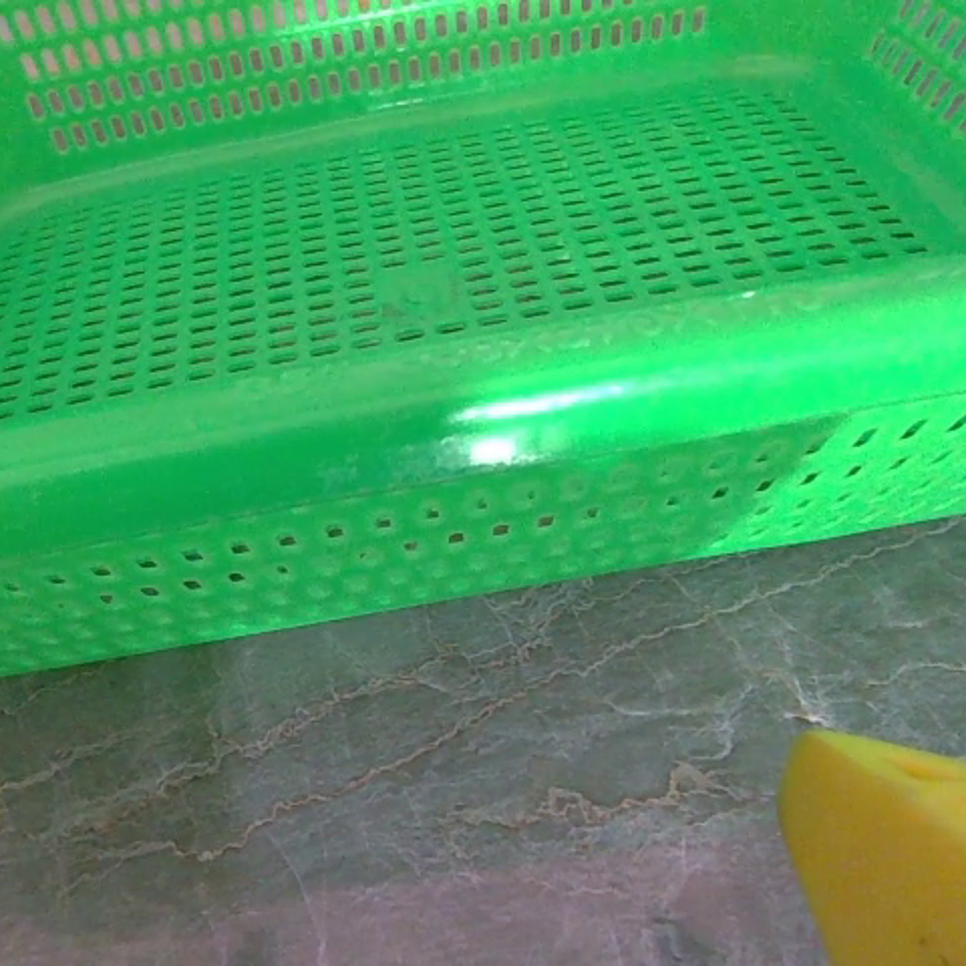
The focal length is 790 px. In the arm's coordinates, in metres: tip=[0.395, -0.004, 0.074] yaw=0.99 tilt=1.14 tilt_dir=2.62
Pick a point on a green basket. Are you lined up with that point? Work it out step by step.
Green basket: pixel (395, 431)
Spot straight below the gripper: (433, 884)
Offset right in the image: about 0.005 m, after correcting for the viewing angle (in raw pixels, the point is left of the landing spot)
Offset up in the image: about 0.025 m
Image right, in the arm's axes = (cos(yaw), sin(yaw)) = (cos(0.99), sin(0.99)) = (0.549, 0.836)
Image up, in the arm's axes = (-sin(yaw), cos(yaw)) = (-0.836, 0.549)
Move = offset right * image right + offset up * image up = 0.005 * (0.549, 0.836) + 0.025 * (-0.836, 0.549) = (-0.018, 0.018) m
Target = tip + move = (0.395, -0.004) + (-0.018, 0.018) = (0.377, 0.014) m
Distance to move = sqrt((-0.018)^2 + 0.018^2) = 0.025 m
Lined up (within 0.02 m)? 0.025 >= 0.02, so no
